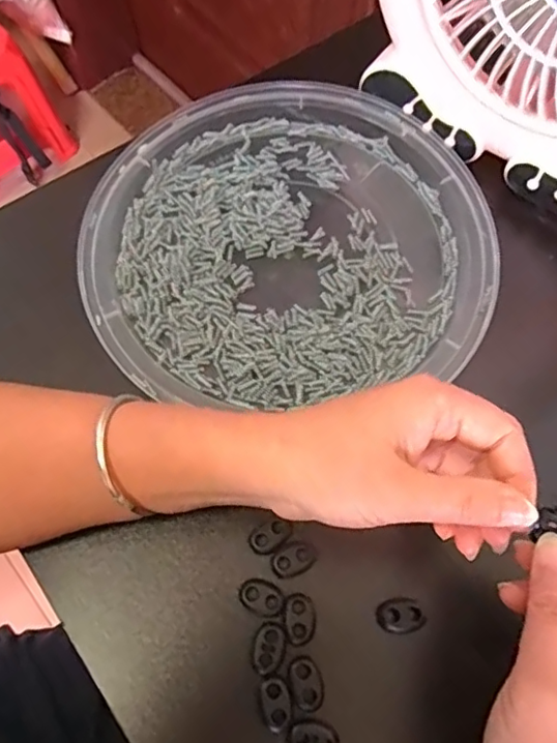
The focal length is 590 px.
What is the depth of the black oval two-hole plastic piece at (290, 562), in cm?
29.1
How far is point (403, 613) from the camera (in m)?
0.280
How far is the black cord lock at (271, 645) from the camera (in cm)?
27.6
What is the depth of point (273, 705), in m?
0.264
